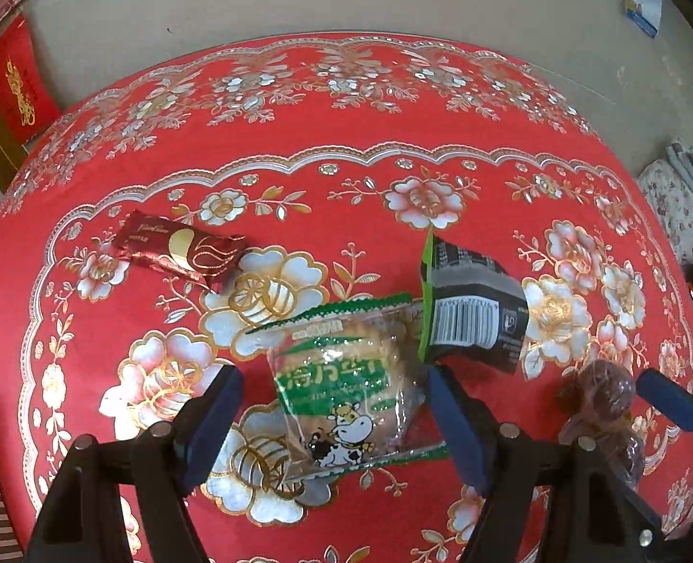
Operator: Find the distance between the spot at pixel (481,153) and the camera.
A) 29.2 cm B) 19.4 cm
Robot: B) 19.4 cm
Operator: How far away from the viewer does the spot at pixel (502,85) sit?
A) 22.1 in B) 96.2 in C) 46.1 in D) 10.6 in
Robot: D) 10.6 in
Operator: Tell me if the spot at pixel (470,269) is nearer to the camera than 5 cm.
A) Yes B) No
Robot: B) No
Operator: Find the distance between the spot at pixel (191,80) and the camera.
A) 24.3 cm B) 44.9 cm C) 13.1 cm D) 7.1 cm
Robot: A) 24.3 cm
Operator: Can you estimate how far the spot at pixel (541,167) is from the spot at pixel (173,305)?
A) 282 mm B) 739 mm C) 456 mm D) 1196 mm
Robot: A) 282 mm
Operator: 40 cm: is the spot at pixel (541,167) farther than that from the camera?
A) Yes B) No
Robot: B) No
